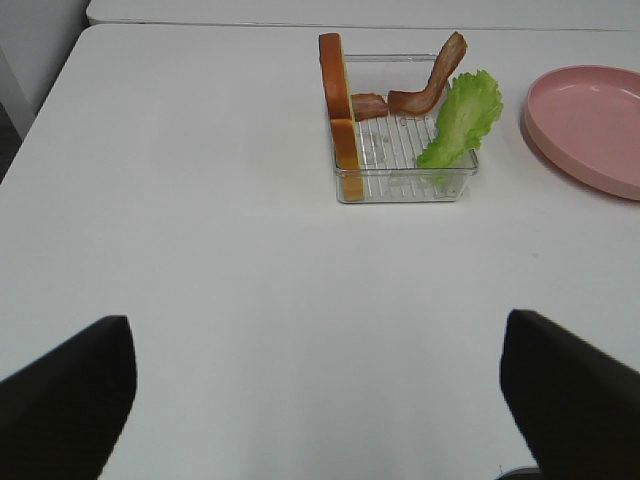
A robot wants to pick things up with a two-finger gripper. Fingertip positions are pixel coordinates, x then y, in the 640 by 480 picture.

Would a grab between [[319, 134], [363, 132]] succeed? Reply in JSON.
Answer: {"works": true}

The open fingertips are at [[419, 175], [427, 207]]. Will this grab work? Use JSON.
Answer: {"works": true}

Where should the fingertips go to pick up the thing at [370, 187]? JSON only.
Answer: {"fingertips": [[320, 132], [359, 123]]}

